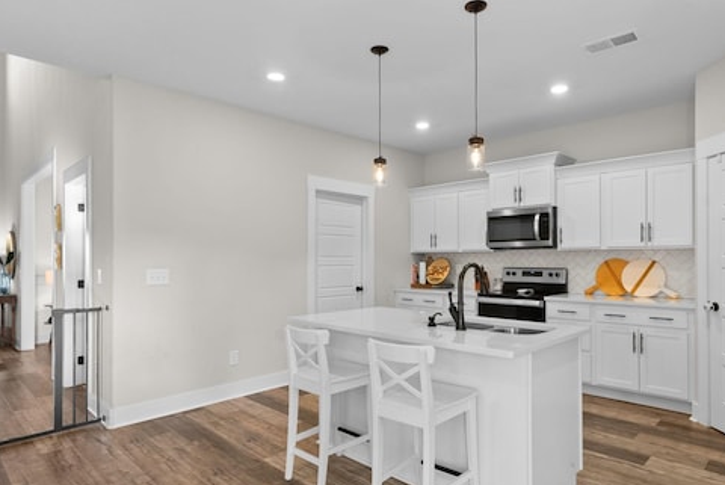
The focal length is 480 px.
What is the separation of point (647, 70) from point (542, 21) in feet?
4.30

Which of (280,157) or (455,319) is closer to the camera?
(455,319)

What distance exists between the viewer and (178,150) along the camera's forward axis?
13.7 ft

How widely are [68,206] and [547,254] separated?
5.00 m

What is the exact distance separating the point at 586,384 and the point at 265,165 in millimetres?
3772

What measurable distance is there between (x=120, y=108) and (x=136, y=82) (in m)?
0.27

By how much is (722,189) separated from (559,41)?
5.44ft

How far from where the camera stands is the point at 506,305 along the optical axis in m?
4.94

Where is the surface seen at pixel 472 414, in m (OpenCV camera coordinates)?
(0.54, 0.85, 2.31)

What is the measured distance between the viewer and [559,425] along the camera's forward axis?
2.40 meters

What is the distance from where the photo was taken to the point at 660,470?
2.77 m

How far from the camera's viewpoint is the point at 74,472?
9.65 ft

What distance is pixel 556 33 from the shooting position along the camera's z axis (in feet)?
10.1

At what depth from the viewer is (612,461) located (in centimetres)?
292

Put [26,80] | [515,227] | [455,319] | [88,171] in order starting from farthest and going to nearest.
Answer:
[26,80]
[515,227]
[88,171]
[455,319]

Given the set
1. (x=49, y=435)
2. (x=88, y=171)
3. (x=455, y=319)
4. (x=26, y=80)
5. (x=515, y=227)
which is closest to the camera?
(x=455, y=319)

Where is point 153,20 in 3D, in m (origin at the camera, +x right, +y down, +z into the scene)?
(-1.25, -1.33, 2.99)

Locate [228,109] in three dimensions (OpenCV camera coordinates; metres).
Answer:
(-1.23, -1.23, 4.54)

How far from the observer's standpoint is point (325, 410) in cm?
261

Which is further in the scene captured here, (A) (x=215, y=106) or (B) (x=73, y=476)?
(A) (x=215, y=106)

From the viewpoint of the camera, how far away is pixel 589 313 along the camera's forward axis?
4.33 metres

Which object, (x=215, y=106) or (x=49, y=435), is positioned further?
(x=215, y=106)

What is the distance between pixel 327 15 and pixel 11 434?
3.70 meters
